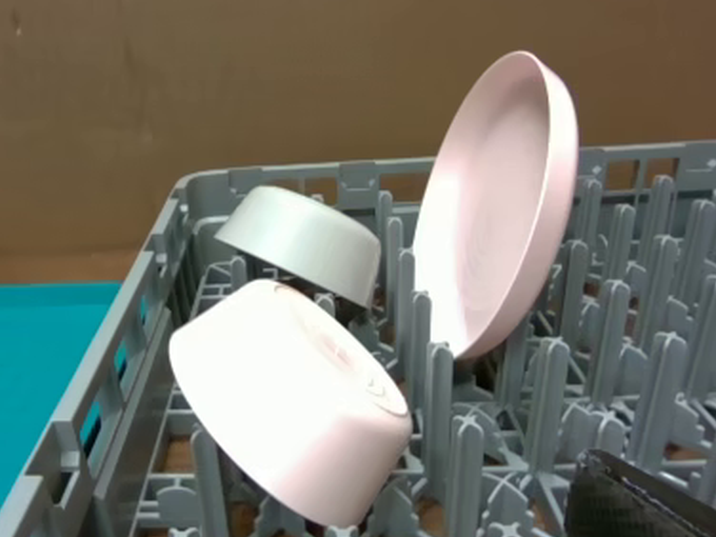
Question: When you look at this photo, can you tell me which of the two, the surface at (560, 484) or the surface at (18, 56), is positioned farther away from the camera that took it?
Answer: The surface at (18, 56).

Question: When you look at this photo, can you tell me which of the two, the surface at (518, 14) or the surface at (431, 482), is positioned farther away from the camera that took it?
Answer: The surface at (518, 14).

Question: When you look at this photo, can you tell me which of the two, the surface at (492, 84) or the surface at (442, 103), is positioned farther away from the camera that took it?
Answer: The surface at (442, 103).

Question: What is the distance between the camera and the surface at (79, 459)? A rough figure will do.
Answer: 239 mm.

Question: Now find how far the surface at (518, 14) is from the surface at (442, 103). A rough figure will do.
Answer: 96 mm.

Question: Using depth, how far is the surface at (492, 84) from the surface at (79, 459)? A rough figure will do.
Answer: 314 mm.

